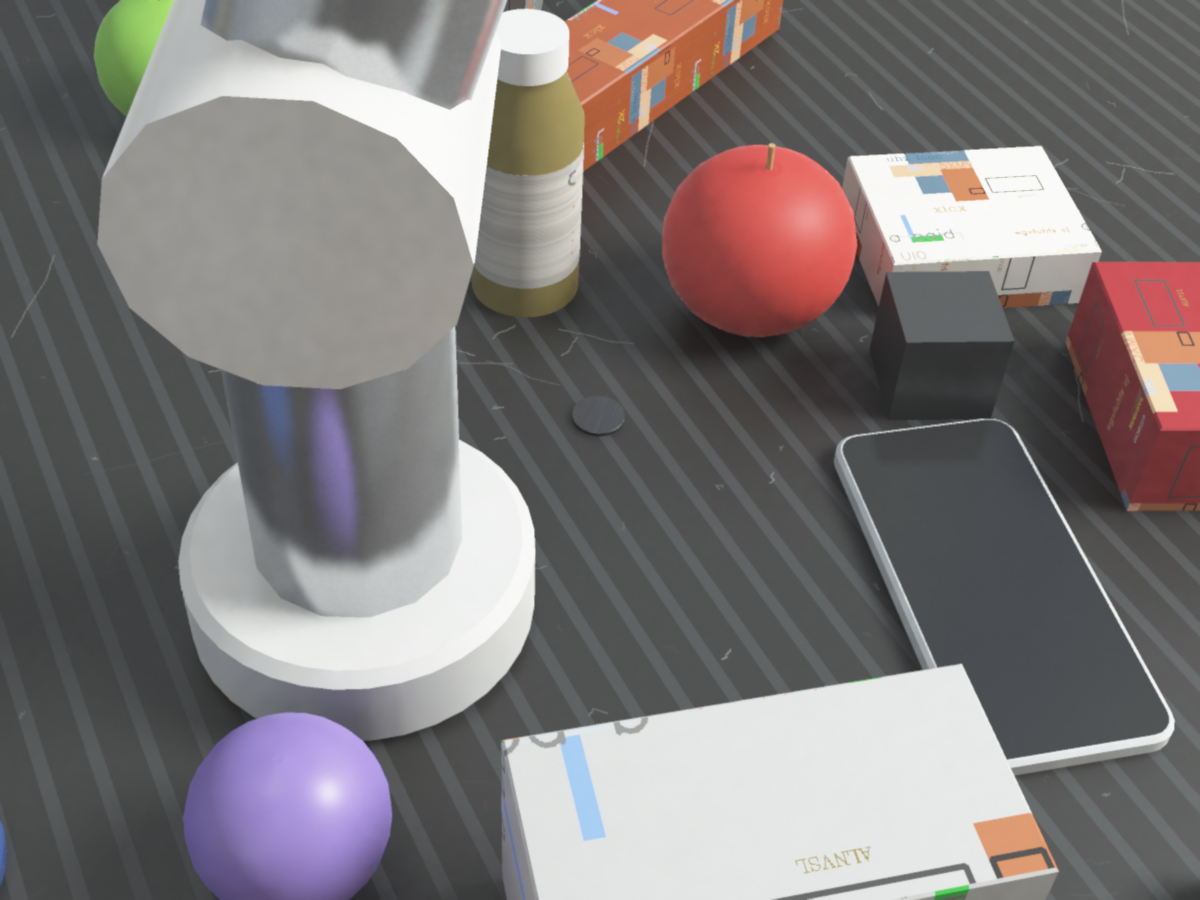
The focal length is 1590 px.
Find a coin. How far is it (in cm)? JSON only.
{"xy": [598, 416], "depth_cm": 59.6}
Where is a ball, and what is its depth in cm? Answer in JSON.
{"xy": [287, 811], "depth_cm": 41.6}
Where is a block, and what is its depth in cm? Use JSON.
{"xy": [940, 345], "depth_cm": 57.7}
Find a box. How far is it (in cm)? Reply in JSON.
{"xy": [971, 221], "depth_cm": 64.5}
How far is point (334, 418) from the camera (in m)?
0.42
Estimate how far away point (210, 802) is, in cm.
42.2
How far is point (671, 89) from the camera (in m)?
0.73
